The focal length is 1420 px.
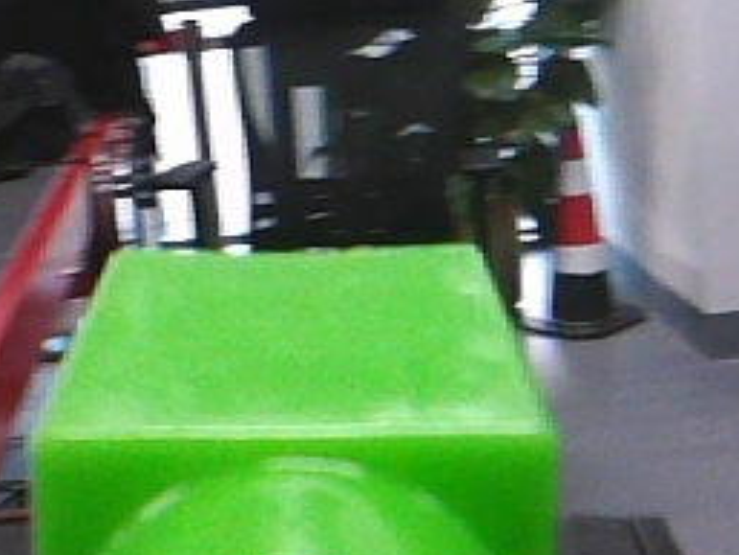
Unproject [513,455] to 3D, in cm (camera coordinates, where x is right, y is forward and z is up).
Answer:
(0.9, 9.3, -1.1)

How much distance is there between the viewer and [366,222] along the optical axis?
275.4cm

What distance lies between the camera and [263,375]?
0.325 feet

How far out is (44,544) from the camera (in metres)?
0.09

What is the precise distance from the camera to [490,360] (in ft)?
0.34

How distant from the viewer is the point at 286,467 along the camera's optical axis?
0.09m

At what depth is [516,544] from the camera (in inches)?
3.68

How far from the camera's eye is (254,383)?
98mm

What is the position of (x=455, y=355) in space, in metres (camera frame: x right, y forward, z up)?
(0.006, 0.103, -0.006)

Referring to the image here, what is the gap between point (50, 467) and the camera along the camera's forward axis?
91 millimetres

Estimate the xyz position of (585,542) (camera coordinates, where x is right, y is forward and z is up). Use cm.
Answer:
(1.7, 11.4, -2.1)

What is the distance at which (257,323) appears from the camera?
108 mm
